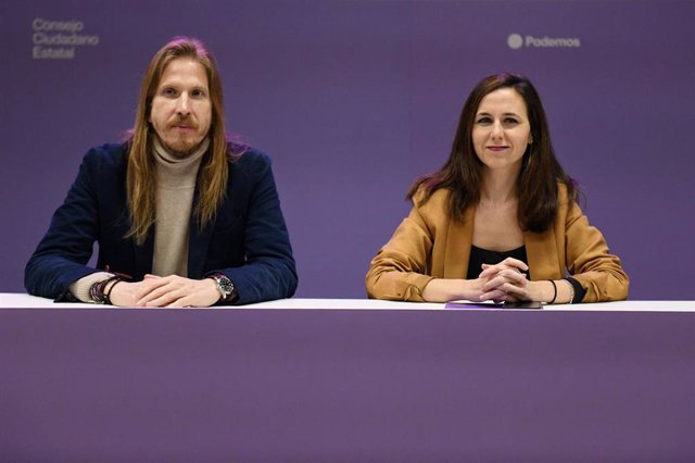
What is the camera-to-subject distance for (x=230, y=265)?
4957mm

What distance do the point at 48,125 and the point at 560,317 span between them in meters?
5.60

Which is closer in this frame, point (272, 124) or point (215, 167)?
point (215, 167)

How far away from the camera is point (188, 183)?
4840mm

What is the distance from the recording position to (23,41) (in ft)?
28.5

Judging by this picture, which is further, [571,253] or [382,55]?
[382,55]

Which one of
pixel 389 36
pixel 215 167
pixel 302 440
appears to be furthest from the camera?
pixel 389 36

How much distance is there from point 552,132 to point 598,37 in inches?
19.9

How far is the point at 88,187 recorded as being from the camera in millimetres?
4801

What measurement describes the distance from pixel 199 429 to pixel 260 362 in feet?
0.59

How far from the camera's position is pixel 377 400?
3564 millimetres

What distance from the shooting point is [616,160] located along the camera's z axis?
28.6 feet

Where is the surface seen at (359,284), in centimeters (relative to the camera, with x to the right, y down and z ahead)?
(6, 26, 887)

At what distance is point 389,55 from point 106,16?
138 centimetres

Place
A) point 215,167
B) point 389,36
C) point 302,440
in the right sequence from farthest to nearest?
point 389,36
point 215,167
point 302,440

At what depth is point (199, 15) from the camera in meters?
8.68

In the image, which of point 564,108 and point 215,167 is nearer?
point 215,167

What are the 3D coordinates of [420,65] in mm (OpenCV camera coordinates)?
(356, -803, 8695)

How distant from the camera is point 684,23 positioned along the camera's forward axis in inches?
339

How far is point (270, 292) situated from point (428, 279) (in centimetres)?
46

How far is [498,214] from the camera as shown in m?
5.19

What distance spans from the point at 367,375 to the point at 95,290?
0.73 meters

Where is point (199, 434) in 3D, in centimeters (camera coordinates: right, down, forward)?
(-29, 40, 355)
